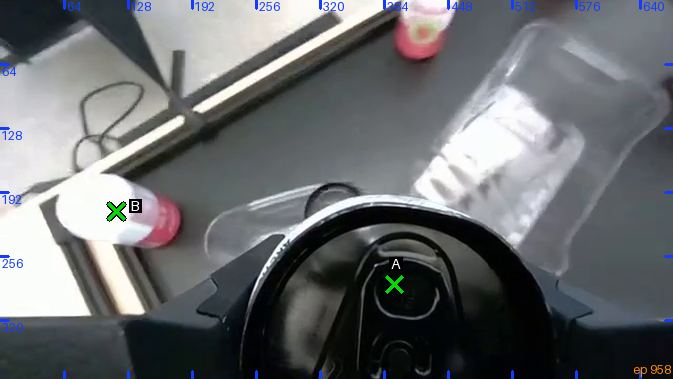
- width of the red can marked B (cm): 7.1
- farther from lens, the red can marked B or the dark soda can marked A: red can
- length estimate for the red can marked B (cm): 13.5
